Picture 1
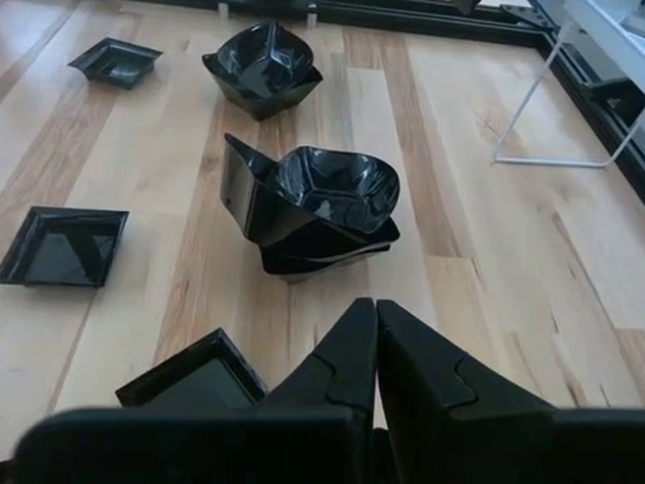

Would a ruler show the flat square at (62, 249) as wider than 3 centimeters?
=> Yes
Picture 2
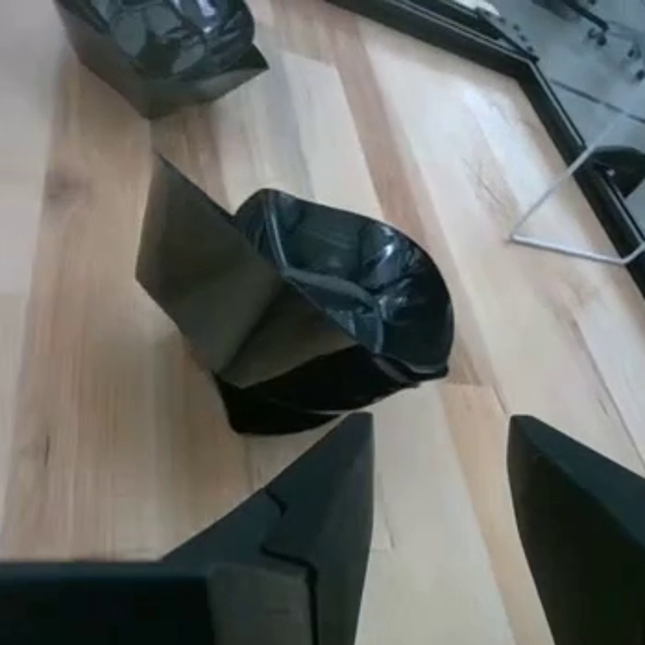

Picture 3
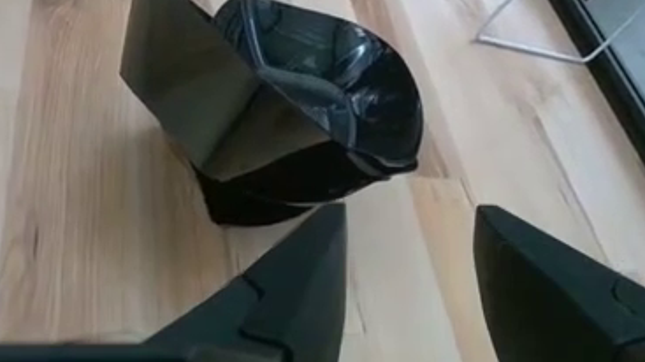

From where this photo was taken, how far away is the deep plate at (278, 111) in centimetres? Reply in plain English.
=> Approximately 16.2 centimeters.
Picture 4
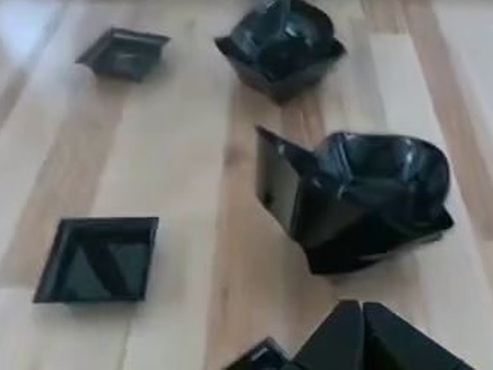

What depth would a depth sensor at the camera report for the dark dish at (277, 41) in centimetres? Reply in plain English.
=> Looks like 41.1 centimeters.
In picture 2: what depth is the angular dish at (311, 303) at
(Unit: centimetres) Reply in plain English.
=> About 15.9 centimeters from the camera.
